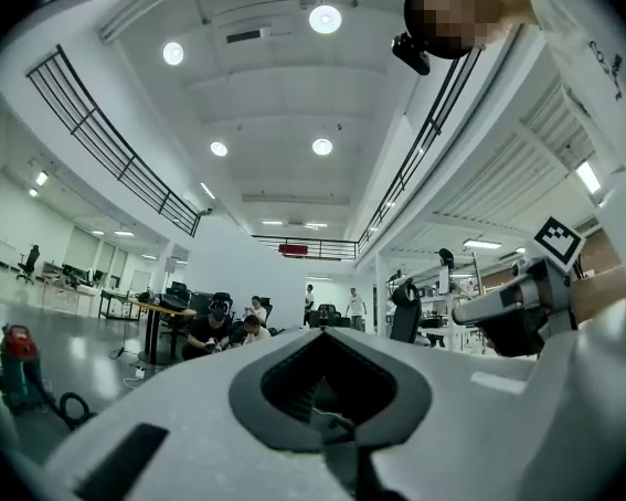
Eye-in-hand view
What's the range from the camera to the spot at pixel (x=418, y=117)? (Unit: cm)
About 230 centimeters
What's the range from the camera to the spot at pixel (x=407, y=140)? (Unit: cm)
About 354 centimeters
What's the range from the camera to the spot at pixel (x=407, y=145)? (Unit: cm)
About 366 centimeters
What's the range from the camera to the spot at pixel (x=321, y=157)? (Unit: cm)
About 532 centimeters
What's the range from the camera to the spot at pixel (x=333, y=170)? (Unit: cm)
About 580 centimeters
